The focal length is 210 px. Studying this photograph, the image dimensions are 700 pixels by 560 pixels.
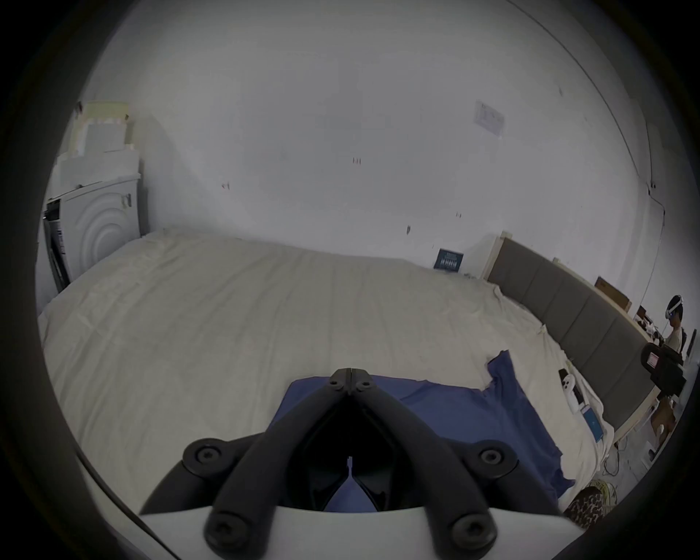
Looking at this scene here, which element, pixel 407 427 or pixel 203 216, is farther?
pixel 203 216

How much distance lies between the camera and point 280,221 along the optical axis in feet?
3.224

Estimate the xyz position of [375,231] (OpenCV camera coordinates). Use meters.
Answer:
(0.129, -0.255, 1.041)

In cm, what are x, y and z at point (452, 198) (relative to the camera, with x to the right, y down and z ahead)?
(55.4, -44.7, 97.6)

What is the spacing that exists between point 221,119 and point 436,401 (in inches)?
55.04

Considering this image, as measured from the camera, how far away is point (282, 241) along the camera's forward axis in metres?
1.027

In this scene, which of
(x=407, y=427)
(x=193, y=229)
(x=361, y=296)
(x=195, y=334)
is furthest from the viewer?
(x=193, y=229)

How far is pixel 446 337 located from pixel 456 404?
0.237 m

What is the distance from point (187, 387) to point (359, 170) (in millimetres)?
1016

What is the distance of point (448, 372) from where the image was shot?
0.433 m

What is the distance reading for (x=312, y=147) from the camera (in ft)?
2.727

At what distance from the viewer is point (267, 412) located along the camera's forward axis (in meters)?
0.278

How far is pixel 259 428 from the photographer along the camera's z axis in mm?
248

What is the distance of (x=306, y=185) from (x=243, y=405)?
0.926m

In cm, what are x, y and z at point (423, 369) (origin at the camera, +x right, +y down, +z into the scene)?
(16.9, 20.7, 43.4)

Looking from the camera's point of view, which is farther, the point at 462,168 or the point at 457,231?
the point at 457,231

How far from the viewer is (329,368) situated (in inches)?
15.51

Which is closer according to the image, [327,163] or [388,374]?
[388,374]

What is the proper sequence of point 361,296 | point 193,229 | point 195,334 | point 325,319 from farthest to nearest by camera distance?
1. point 193,229
2. point 361,296
3. point 325,319
4. point 195,334

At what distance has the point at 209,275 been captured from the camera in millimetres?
579

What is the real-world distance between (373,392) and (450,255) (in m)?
1.212

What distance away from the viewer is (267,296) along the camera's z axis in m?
0.557

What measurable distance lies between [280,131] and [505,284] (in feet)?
4.608
